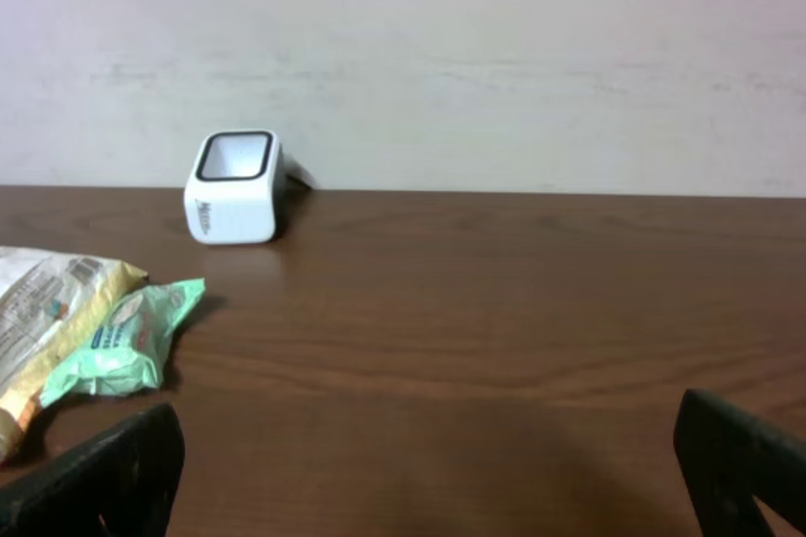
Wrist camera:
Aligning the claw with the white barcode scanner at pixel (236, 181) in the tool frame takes 7.2in left and 2.0in down.
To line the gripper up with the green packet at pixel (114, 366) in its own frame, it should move 7.6in left and 4.4in down.
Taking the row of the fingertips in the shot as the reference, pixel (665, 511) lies below it.
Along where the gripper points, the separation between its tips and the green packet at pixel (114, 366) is 7.0in.
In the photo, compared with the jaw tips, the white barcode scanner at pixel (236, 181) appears higher.
